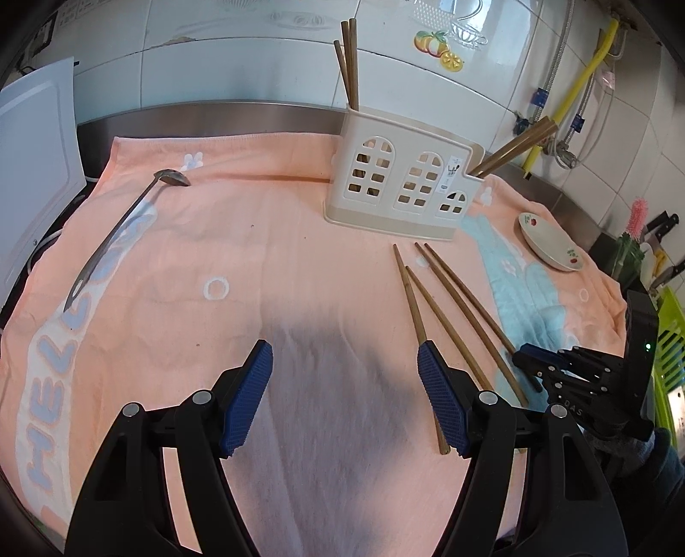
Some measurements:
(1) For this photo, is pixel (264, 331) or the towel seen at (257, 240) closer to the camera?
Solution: pixel (264, 331)
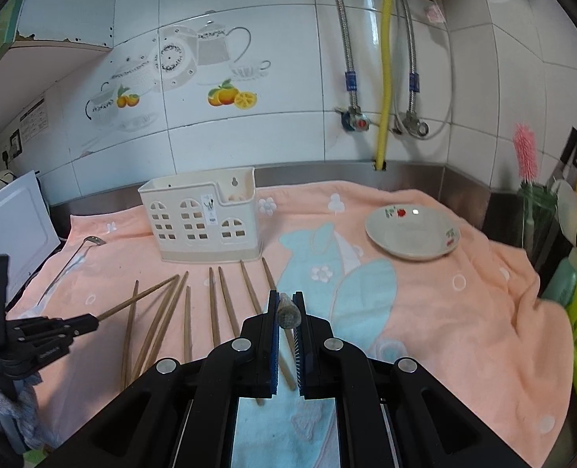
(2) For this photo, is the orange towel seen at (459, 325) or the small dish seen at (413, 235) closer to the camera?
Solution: the orange towel
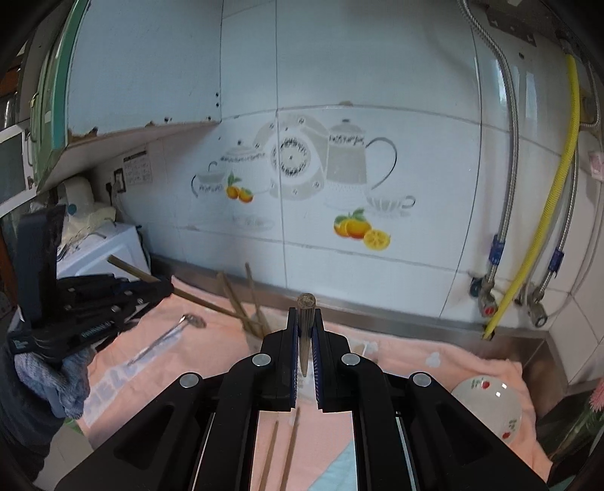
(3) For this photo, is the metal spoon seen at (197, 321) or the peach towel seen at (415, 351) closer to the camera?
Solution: the peach towel
